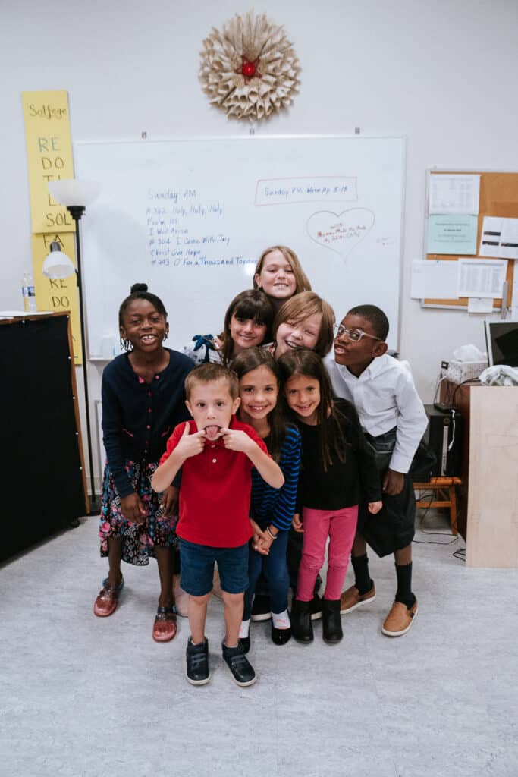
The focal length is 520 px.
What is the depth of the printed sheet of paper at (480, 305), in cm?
272.7
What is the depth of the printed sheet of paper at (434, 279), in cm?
271.5
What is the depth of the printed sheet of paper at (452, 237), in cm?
267.0
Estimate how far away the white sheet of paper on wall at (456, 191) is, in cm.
264.1
